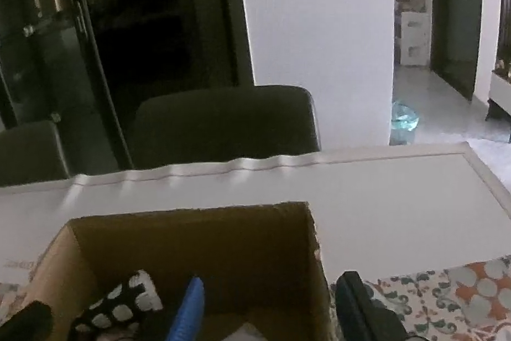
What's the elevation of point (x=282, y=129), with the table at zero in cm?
3.4 centimeters
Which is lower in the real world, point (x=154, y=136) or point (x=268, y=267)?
point (x=154, y=136)
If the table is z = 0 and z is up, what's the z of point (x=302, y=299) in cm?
3.5 centimeters
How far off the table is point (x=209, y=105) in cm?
8.3 centimeters
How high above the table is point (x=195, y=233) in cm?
13.5 centimeters
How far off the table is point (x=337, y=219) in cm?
0.0 centimeters
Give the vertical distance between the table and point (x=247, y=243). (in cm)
11.9 centimeters
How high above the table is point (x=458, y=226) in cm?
0.0 centimeters
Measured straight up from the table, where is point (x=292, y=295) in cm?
4.2 centimeters
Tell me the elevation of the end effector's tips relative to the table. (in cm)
22.6 centimeters
